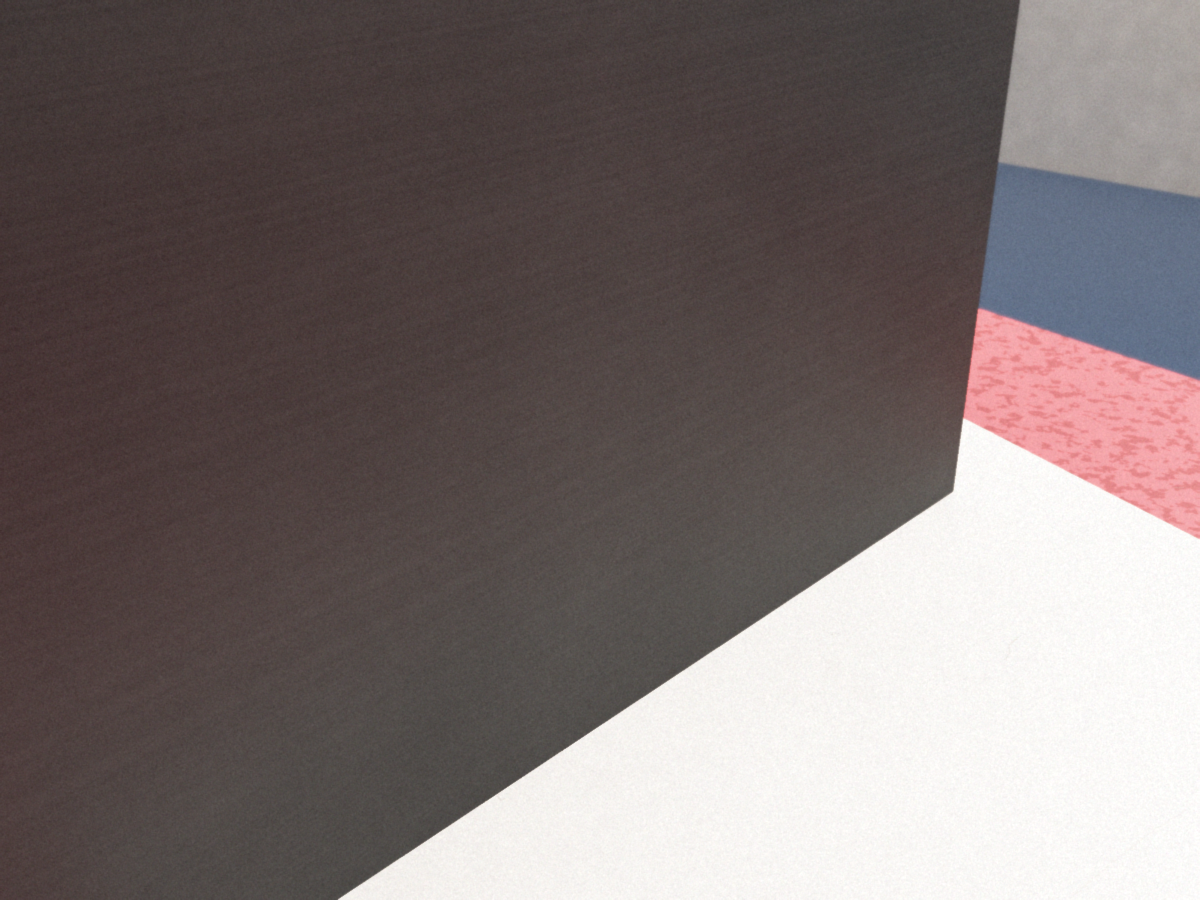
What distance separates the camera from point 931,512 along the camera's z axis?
411 millimetres

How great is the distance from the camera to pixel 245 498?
0.23 m

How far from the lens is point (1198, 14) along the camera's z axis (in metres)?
3.54

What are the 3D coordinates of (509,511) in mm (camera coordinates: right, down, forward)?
(-16, 11, 276)

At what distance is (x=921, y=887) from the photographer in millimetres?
279

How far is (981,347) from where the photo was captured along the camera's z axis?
525 millimetres

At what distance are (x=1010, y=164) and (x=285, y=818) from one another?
12.746 ft

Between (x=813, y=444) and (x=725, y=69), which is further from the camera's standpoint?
(x=813, y=444)

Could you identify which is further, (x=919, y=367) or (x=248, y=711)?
(x=919, y=367)

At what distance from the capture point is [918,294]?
37.2 cm

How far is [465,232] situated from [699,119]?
61 mm

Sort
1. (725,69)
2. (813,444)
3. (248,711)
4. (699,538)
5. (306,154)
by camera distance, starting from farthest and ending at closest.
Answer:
(813,444), (699,538), (725,69), (248,711), (306,154)

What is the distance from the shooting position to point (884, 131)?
0.34 m

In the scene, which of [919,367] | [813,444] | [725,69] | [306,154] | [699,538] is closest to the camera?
[306,154]

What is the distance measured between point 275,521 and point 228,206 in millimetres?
50

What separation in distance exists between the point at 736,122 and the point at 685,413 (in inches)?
2.26

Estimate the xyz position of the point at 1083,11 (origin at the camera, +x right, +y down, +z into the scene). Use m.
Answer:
(1.140, -1.034, 3.680)

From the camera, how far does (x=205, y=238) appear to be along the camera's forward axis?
0.685 feet

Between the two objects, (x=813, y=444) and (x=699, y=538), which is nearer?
(x=699, y=538)

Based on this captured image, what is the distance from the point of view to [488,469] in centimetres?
26.9

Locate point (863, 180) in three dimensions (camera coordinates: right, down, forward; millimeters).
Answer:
(57, -58, 337)

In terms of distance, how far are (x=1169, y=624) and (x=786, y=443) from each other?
0.10m
